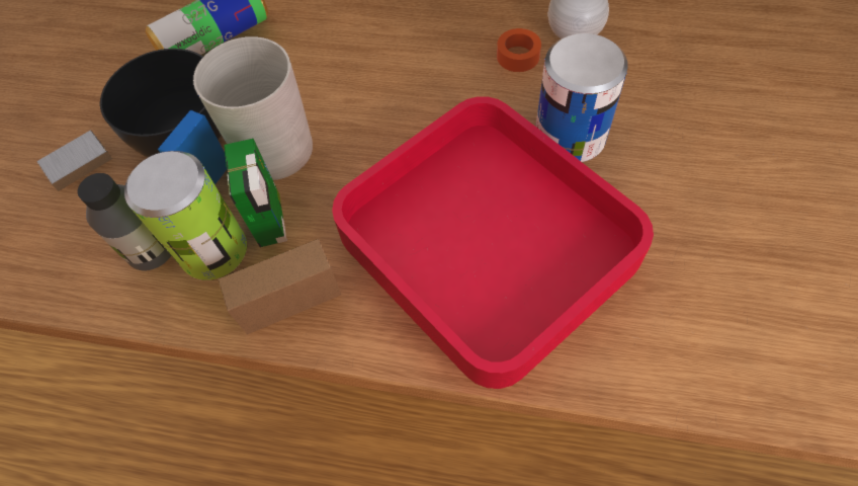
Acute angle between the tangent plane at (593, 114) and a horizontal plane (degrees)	90
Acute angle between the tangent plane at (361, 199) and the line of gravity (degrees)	2
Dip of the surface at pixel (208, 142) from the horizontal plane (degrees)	90
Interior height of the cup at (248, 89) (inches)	4.4
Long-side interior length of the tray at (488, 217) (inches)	8.6
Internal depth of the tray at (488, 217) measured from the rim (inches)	1.3
